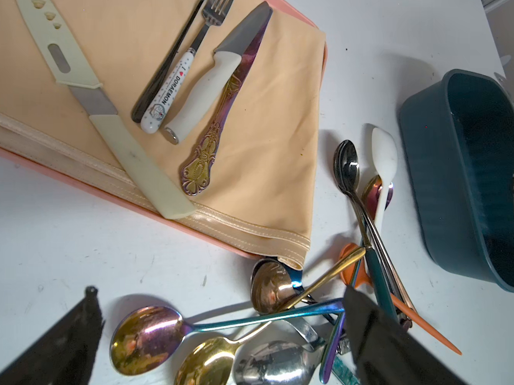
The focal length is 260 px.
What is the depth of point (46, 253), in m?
0.18
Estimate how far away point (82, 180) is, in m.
0.19
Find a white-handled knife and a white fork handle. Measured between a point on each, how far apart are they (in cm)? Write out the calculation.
White-handled knife: pixel (59, 48), depth ≈ 20.2 cm
White fork handle: pixel (159, 107), depth ≈ 21.6 cm
Gap across the image ≈ 8.5 cm
Depth gap = 21.6 - 20.2 = 1.4 cm
Total distance = √(gap across the image² + depth gap²) = √(8.5² + 1.4²) = 8.6 cm
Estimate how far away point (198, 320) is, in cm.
21.0
